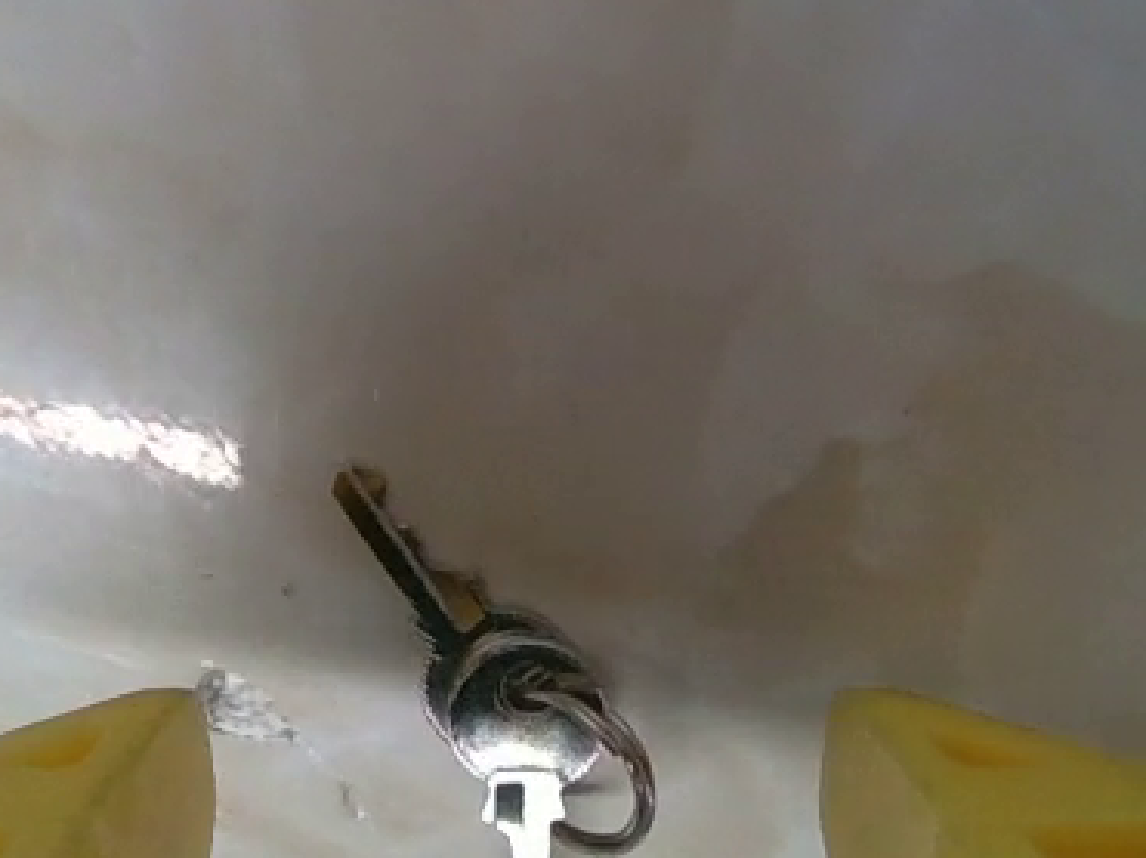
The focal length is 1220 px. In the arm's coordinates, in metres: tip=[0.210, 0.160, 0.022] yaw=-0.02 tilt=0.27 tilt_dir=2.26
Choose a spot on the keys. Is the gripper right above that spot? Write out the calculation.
Keys: at (505, 723)
Where the gripper would land: (539, 671)
Error right in the picture: about -0.003 m
Error up in the picture: about -0.005 m
Picture right, in the arm's axes = (cos(yaw), sin(yaw)) = (cos(-0.02), sin(-0.02)) = (1.000, -0.020)
Picture up, in the arm's axes = (-sin(yaw), cos(yaw)) = (0.020, 1.000)
Move = error right * picture right + error up * picture up = -0.003 * (1.000, -0.020) + (-0.005) * (0.020, 1.000) = (-0.003, -0.005) m
New position = tip + move = (0.210, 0.160) + (-0.003, -0.005) = (0.207, 0.155) m
Length of the move = sqrt((-0.003)^2 + (-0.005)^2) = 0.006 m
Lined up (within 0.02 m)? 0.006 < 0.02, so yes
